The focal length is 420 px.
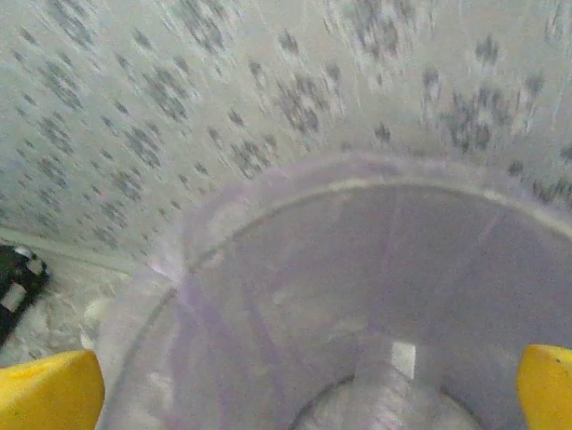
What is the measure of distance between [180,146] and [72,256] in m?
0.378

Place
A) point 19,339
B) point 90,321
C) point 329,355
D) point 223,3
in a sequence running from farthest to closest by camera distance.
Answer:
point 19,339 → point 90,321 → point 329,355 → point 223,3

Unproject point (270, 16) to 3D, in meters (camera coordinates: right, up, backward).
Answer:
(-0.009, 0.120, -0.253)

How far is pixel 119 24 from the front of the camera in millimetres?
303

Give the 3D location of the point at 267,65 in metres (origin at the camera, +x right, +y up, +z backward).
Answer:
(-0.012, 0.100, -0.282)

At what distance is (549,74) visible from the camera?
216 millimetres

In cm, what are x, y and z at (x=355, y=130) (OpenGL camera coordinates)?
(5.0, 6.0, -29.6)

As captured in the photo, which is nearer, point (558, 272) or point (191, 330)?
point (558, 272)

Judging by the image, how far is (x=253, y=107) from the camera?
1.036ft

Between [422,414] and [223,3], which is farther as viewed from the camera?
[422,414]

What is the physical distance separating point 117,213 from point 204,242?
34.7cm

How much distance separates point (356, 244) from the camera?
27.4cm

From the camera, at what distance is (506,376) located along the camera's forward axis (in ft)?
0.975

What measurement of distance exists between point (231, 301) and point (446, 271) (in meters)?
0.138

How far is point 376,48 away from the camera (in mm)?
242

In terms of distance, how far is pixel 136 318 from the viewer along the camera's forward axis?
0.719 feet

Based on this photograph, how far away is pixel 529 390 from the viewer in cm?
8.8

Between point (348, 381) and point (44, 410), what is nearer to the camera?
point (44, 410)

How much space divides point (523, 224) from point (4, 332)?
62.3 centimetres

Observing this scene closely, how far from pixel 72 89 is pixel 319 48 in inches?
9.61

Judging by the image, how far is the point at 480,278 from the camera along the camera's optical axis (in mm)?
253

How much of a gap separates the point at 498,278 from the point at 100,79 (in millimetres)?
337

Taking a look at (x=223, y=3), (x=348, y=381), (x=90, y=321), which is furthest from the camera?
(x=90, y=321)
